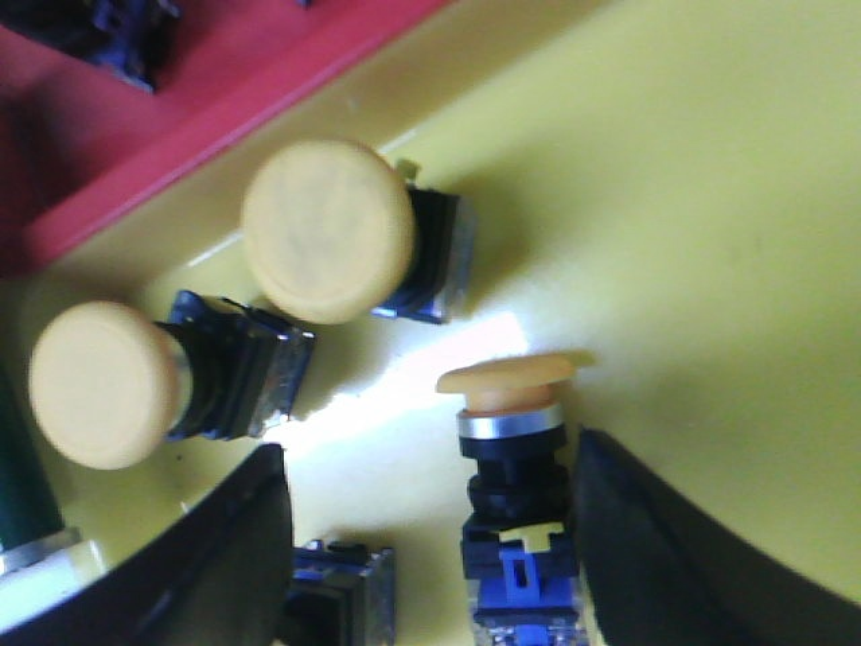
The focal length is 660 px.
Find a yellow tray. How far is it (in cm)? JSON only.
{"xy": [653, 158], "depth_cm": 18.8}
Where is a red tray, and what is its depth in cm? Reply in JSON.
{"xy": [90, 144], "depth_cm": 24.1}
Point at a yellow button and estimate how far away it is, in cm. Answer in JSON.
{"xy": [327, 211], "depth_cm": 13.5}
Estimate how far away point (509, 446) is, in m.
0.17
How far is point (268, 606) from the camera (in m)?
0.10
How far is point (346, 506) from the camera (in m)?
0.22
